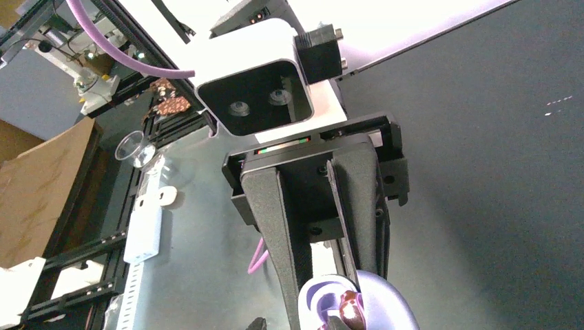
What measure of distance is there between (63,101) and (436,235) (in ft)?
12.806

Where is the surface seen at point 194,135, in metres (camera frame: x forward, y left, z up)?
(0.806, 0.254, 0.082)

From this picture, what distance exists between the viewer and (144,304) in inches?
22.13

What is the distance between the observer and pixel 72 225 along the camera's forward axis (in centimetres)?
190.1

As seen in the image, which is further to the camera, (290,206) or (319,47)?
(290,206)

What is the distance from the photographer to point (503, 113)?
0.468 metres

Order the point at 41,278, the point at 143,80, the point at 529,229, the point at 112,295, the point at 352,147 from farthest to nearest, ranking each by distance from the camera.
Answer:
the point at 143,80
the point at 41,278
the point at 112,295
the point at 529,229
the point at 352,147

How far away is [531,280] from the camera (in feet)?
1.121

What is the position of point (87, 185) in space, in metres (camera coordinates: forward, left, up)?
(2.041, 1.392, -0.134)

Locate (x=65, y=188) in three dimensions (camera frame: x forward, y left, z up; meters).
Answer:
(1.938, 1.464, -0.150)

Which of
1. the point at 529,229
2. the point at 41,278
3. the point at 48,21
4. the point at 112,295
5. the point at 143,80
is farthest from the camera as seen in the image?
the point at 143,80

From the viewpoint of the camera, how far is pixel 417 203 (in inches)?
17.61

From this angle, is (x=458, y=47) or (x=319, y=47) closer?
(x=319, y=47)

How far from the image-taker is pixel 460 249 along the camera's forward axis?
390 mm

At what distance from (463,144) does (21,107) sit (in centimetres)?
377.9

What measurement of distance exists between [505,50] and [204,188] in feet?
2.134

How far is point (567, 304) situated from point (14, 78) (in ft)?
13.047

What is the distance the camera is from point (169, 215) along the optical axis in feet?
2.202

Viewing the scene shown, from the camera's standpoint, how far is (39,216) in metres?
1.884

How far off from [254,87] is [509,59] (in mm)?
586

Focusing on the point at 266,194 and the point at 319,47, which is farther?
the point at 266,194

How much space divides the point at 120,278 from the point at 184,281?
0.576 feet

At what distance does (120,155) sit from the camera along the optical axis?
74.5cm
